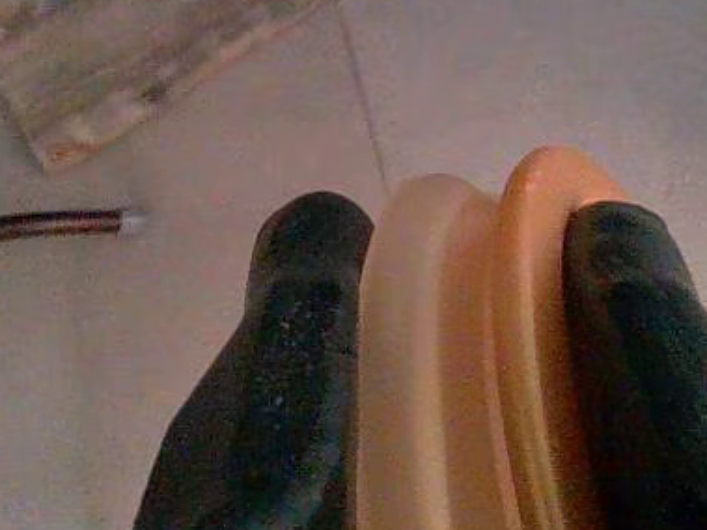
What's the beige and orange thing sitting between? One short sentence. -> It is between the two black gripper fingers.
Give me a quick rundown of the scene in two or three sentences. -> Two black gripper fingers are around something with rounded edges, pale beige on one side and orange on the other. Behind it is a plain light surface with a thin dark line across it. A mottled flat item is at the top left, with the end of a thin dark rod below it.
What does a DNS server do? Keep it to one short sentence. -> It translates domain names into IP addresses.
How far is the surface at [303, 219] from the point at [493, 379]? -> 3.1 centimeters
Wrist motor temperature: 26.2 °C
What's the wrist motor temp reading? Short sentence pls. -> The wrist motor temperature is 26.2 °C.
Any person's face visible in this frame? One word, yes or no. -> No
